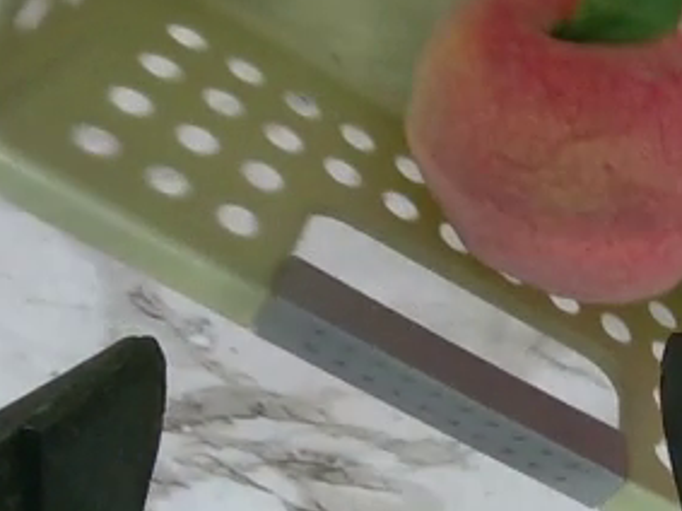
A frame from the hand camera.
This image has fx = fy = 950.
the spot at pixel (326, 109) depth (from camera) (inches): 8.8
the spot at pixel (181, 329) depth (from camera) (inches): 11.7
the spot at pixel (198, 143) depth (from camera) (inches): 7.7
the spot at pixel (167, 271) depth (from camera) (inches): 6.9
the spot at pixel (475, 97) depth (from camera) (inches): 6.5
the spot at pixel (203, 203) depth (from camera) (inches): 7.2
